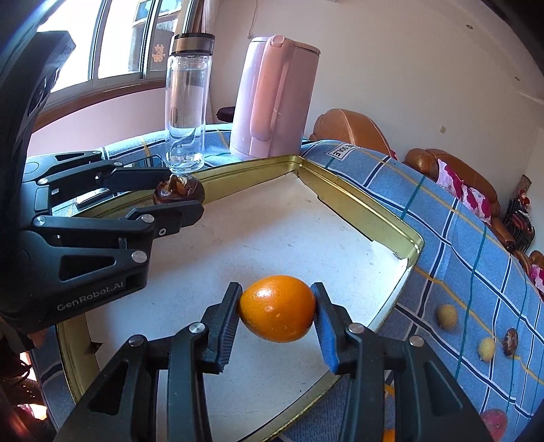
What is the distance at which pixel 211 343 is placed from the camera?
2.64 inches

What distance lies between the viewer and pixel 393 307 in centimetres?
10.7

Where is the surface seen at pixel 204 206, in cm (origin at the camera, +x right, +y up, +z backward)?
(-7.7, 3.1, -21.7)

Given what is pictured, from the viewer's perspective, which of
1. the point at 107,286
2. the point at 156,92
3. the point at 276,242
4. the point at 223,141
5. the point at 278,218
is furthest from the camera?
the point at 156,92

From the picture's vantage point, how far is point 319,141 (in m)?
0.422

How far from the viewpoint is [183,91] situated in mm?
216

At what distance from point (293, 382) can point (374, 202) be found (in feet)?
0.623

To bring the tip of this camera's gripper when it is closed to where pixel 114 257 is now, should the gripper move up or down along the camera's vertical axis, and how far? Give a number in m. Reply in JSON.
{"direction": "up", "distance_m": 0.027}

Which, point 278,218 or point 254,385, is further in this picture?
point 278,218

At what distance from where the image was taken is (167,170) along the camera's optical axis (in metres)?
0.142

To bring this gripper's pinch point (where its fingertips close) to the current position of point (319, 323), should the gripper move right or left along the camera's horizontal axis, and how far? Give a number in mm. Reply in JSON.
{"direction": "right", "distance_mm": 20}

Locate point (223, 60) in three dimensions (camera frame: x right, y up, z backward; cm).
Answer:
(-55.8, 190.3, -164.2)

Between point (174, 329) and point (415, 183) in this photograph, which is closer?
point (174, 329)

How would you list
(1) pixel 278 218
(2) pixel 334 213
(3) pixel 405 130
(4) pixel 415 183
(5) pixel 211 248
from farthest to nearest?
(3) pixel 405 130, (4) pixel 415 183, (2) pixel 334 213, (1) pixel 278 218, (5) pixel 211 248

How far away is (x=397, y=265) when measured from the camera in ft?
0.647

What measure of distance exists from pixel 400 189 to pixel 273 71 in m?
0.258

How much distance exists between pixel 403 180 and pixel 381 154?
0.237 ft

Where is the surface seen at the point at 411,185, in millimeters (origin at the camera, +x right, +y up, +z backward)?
(234, 83, -294)

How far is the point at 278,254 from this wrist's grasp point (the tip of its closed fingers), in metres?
0.064

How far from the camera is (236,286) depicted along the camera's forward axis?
10.5 cm

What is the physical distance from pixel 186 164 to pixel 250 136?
0.114 meters

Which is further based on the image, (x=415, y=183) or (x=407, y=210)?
(x=415, y=183)

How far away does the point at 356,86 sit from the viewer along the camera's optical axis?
5.686ft

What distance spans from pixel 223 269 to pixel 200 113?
9.03 inches

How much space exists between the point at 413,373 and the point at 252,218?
19.6cm

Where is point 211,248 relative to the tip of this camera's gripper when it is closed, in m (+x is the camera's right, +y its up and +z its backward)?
(-0.057, 0.024, -0.050)

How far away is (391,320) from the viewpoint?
0.516 ft
